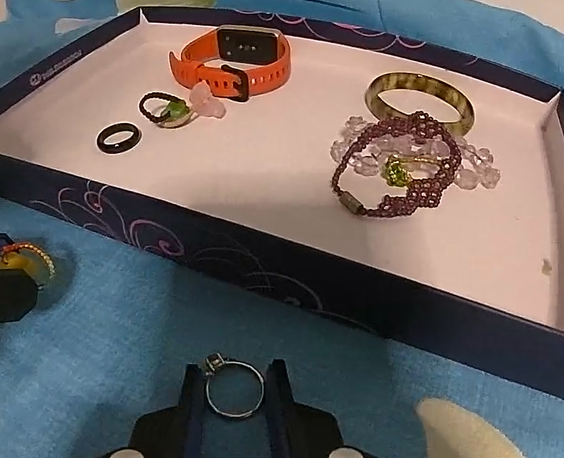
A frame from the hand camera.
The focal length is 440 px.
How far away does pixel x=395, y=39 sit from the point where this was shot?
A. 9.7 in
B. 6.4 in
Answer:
A
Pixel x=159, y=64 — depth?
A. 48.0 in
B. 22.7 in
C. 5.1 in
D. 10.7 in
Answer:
D
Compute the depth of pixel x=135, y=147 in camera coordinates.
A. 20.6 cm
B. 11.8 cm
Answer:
A
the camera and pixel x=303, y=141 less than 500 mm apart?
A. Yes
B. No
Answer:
A
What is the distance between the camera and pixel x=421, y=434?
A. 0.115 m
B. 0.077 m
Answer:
A
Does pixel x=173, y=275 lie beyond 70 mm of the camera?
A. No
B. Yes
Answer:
B
